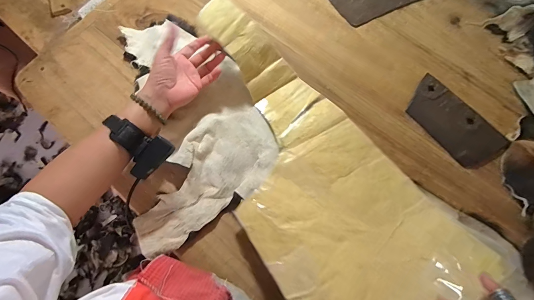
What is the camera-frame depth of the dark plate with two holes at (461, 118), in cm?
52.8
